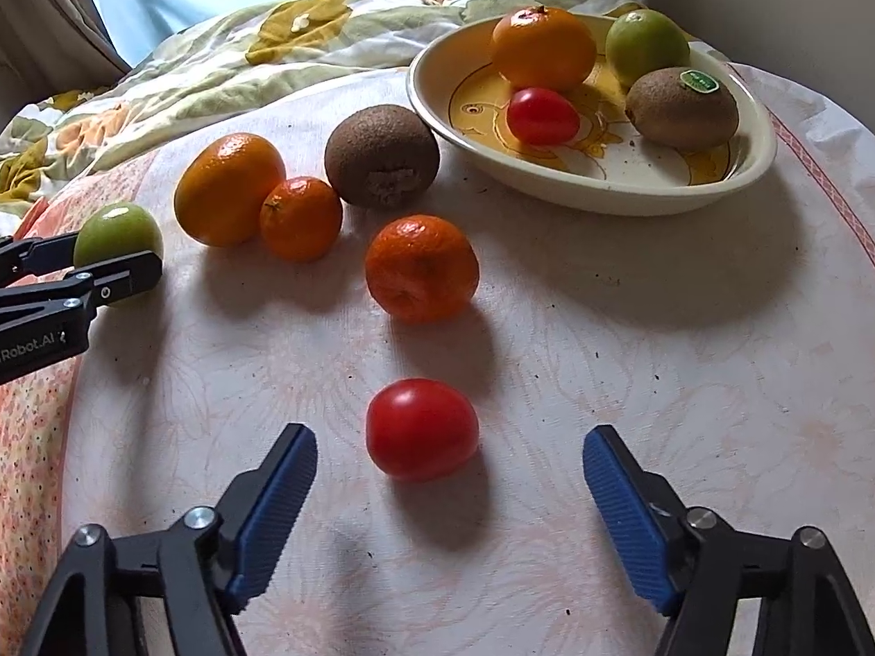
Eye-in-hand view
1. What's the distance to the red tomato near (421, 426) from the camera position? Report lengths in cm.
~11.4 centimetres
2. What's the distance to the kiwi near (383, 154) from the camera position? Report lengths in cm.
~16.2 centimetres
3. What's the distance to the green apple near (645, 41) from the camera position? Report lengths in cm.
~18.2 centimetres
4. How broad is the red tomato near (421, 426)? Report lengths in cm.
~3.2 centimetres
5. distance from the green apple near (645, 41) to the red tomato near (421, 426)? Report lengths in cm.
~23.1 centimetres
